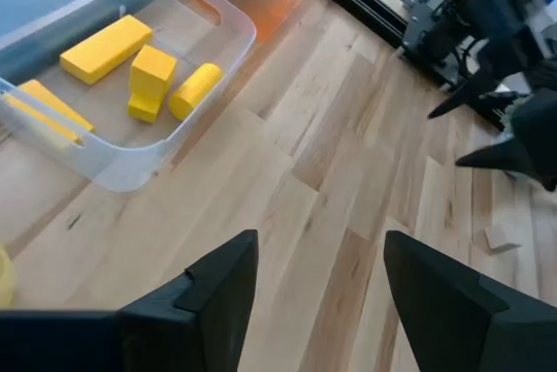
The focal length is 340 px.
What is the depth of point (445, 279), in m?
0.072
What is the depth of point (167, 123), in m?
0.320
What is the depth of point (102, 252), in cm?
24.8
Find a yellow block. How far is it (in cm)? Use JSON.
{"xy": [92, 58], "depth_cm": 29.5}
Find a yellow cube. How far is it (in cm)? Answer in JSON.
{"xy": [154, 63], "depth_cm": 28.5}
